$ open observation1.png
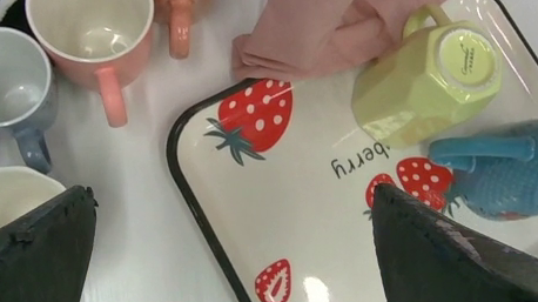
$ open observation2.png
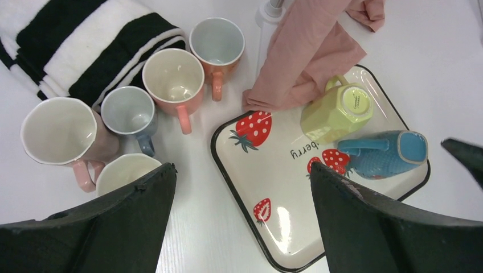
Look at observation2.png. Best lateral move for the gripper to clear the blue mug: left.
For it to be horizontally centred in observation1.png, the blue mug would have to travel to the left.
